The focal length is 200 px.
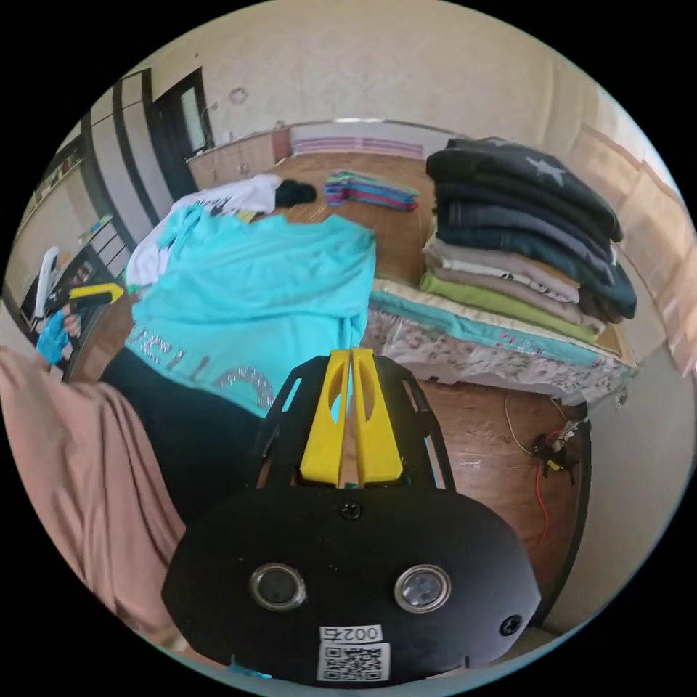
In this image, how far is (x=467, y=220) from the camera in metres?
0.280

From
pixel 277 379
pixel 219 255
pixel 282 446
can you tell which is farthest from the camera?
pixel 219 255

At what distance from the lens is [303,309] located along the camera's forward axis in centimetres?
37.2

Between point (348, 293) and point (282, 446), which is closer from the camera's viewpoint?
point (282, 446)

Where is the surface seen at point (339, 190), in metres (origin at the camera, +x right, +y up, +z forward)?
(-0.047, 0.661, 0.676)

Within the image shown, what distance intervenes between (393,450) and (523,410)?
1367mm

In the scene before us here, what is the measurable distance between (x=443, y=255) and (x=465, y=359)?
0.348m

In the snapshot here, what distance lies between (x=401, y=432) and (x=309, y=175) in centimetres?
163.5

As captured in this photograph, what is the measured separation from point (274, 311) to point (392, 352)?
0.416 metres

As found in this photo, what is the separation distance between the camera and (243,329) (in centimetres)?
34.9

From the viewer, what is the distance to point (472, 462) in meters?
0.816

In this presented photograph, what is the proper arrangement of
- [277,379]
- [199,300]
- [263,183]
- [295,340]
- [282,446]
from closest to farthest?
1. [282,446]
2. [277,379]
3. [295,340]
4. [199,300]
5. [263,183]

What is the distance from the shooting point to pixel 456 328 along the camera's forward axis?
0.496 metres

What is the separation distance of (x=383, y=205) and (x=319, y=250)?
495mm

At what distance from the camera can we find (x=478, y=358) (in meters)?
0.581

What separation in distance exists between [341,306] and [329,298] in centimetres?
3.0

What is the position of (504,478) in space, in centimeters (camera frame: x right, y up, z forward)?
(81.4, -66.2, 75.9)

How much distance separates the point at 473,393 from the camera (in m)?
0.983

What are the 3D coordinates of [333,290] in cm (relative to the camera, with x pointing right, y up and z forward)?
(-3.6, 12.9, 41.2)

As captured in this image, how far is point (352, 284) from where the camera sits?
0.427 m

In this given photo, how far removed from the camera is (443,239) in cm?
32.9

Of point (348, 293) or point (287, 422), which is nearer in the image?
point (287, 422)
